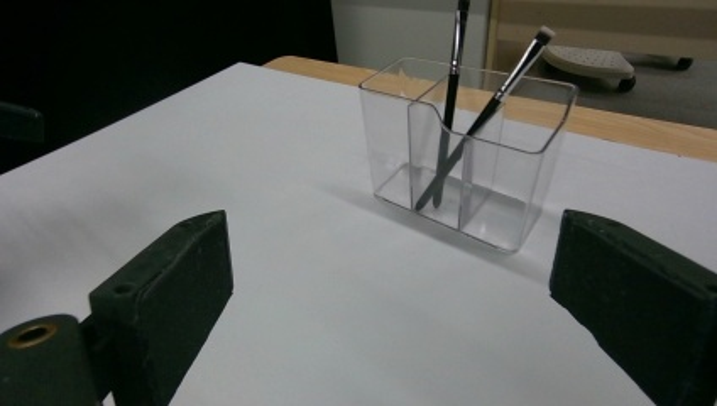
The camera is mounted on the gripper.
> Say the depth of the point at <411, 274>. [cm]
25.3 centimetres
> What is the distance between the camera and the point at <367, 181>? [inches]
13.3 inches
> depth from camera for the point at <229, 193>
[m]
0.350 metres
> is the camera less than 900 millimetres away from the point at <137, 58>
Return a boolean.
false
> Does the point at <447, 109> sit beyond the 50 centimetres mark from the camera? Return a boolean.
false
